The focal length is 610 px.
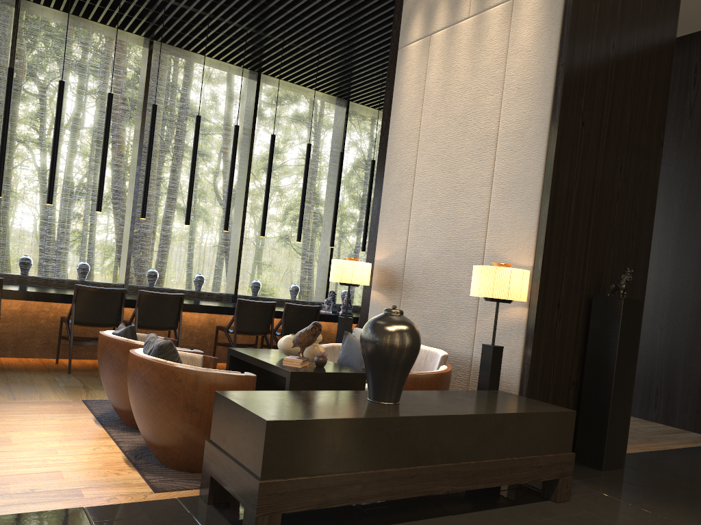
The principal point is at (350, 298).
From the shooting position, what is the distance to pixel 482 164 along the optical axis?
185 inches

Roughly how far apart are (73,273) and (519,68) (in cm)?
1803

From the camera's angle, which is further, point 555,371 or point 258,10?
point 258,10

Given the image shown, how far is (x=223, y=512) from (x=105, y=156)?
4874 mm

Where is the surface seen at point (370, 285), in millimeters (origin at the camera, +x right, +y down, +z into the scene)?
(195, -125, 5839)

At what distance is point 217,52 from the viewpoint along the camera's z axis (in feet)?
26.0

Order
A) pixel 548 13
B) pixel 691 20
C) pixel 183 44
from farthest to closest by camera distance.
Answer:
pixel 183 44 → pixel 691 20 → pixel 548 13

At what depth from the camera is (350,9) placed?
6.39 meters

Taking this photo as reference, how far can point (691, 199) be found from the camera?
20.8 feet

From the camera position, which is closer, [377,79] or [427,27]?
[427,27]

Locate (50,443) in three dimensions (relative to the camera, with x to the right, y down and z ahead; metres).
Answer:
(-1.71, 0.83, 3.46)

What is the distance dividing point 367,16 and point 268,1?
1.06m

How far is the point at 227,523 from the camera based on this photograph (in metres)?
2.62

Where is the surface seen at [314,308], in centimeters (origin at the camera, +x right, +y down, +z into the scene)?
(-41, 12, 698)

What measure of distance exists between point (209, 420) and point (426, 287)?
100 inches

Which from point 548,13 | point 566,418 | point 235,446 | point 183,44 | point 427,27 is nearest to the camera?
point 235,446

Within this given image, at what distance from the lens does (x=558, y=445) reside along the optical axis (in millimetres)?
3380

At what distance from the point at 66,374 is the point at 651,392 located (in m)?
5.93

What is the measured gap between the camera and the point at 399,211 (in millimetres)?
5542

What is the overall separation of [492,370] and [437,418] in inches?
50.9

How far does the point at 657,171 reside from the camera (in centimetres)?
477

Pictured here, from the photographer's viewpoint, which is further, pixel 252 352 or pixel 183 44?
pixel 183 44

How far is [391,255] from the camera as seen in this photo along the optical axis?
5594mm
